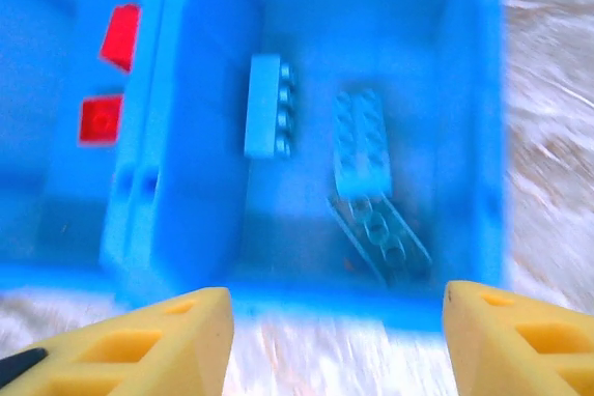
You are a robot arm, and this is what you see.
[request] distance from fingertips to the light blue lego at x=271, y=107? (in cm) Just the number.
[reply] 17.5
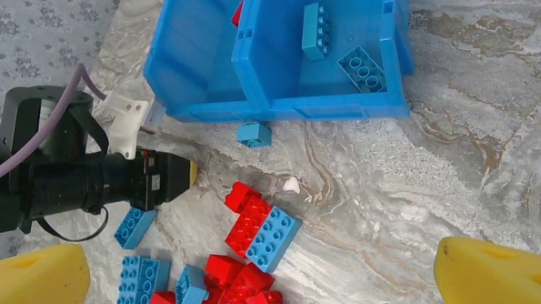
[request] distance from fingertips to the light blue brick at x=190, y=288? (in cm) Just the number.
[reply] 31.6
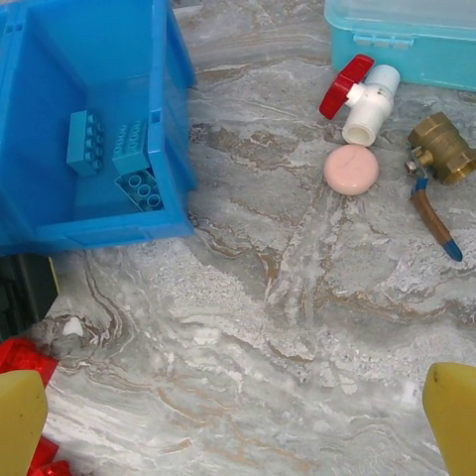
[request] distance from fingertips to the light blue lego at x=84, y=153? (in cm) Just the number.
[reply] 36.6
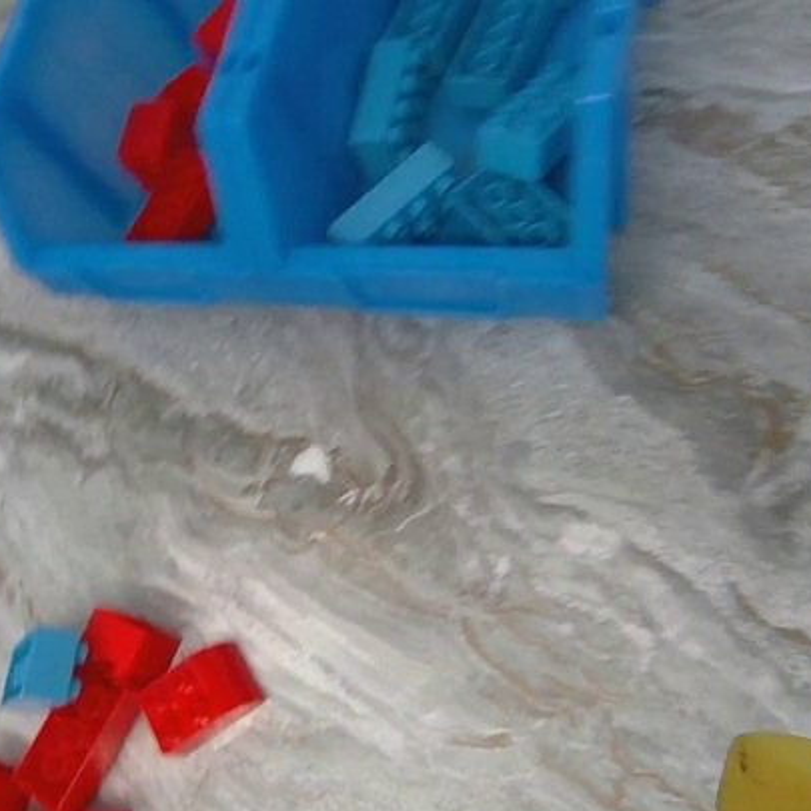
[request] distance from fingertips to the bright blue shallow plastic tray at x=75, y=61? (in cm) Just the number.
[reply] 44.5
